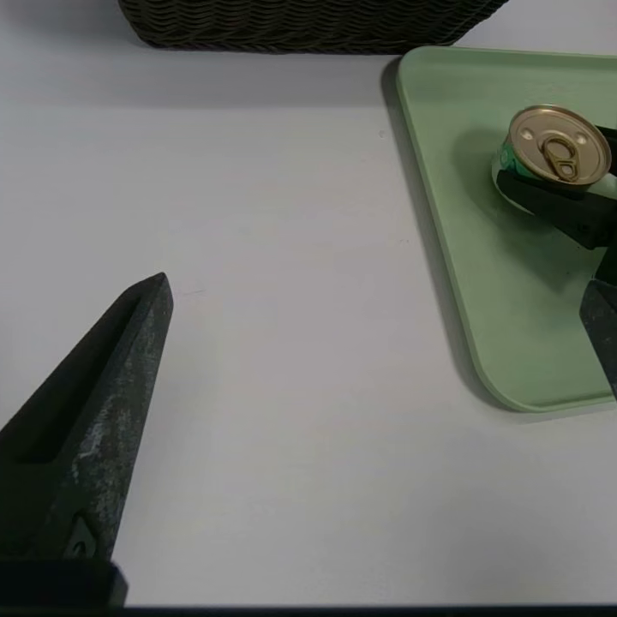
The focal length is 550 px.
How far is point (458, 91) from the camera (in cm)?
40.0
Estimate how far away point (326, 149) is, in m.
0.35
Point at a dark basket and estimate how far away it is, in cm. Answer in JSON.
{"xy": [326, 26], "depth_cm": 35.9}
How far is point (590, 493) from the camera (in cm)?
30.0
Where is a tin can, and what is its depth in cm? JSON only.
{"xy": [555, 151], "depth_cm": 34.2}
